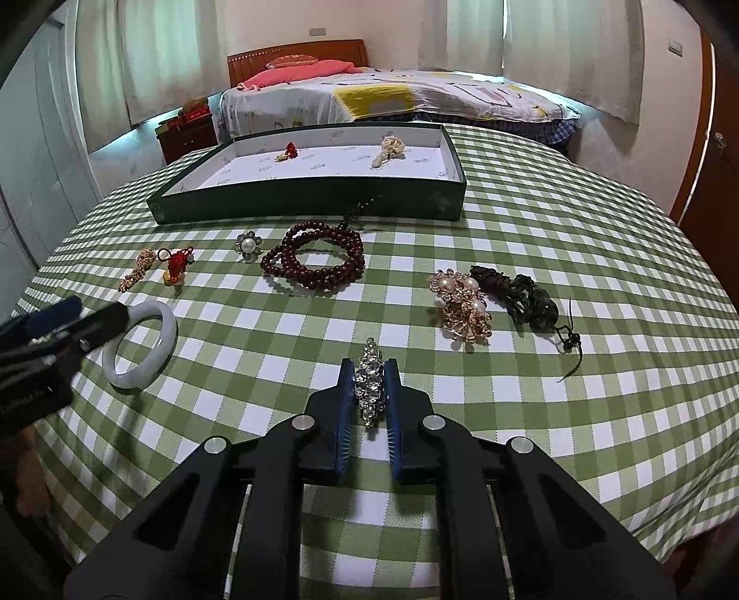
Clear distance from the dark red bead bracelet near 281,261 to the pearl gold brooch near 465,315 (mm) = 42 mm
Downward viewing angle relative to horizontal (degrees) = 47°
